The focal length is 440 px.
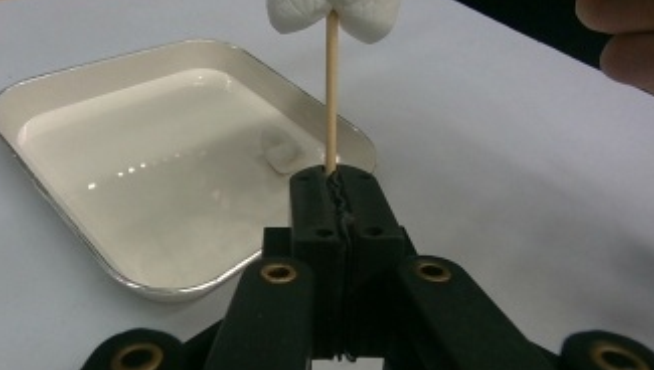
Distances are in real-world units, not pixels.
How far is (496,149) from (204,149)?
194mm

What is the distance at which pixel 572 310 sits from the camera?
8.62 inches

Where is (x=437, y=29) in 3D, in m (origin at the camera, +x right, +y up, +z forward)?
(0.106, 0.151, 0.435)

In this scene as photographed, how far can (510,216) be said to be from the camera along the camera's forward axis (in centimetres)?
25.8

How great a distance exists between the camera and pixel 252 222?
202mm

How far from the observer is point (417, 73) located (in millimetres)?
358

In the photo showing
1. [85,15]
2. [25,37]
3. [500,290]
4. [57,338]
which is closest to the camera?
[57,338]

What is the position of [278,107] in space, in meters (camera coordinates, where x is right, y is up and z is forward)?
(-0.030, 0.048, 0.267)

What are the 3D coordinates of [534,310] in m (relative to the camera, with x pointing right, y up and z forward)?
(0.096, -0.059, 0.212)

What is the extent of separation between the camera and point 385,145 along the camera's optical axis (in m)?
0.276

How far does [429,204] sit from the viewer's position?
247 mm

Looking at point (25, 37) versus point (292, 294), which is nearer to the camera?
point (292, 294)

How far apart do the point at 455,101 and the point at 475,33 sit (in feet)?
0.494

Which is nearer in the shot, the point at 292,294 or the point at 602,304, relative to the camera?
the point at 292,294

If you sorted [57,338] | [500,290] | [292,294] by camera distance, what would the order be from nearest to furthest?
[292,294] < [57,338] < [500,290]

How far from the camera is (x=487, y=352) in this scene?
0.178 feet

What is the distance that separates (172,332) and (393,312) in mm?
113

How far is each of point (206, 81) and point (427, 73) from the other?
0.182 m

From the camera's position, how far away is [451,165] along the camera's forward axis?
0.914 ft

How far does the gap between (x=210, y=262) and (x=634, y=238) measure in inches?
9.74

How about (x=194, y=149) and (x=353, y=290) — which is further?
(x=194, y=149)

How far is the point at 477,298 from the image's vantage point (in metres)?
0.066

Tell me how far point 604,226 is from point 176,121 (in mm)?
259
